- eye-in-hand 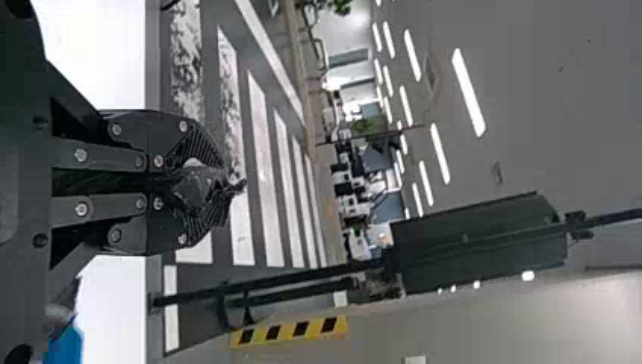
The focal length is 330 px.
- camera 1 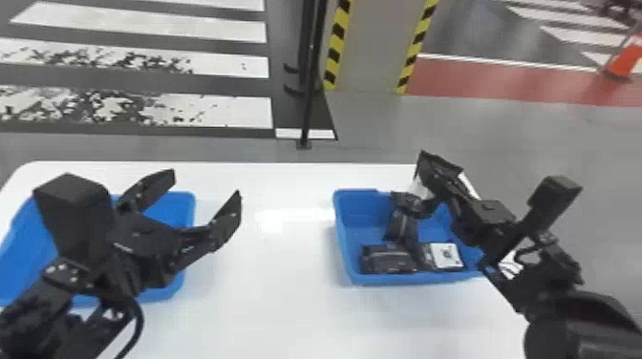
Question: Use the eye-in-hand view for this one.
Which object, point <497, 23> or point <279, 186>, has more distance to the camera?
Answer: Point <279, 186>

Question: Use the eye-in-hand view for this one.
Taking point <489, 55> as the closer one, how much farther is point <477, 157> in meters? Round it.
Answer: 1.0 m

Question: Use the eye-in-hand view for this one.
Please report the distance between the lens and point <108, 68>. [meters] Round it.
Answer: 0.5 m

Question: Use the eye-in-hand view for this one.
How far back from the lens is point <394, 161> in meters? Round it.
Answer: 10.4 m

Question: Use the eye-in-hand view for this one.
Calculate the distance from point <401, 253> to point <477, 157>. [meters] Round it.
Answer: 3.7 m

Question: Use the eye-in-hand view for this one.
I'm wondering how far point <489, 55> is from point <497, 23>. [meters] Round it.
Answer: 0.4 m

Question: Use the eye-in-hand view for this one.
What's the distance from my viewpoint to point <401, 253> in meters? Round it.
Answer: 1.4 m

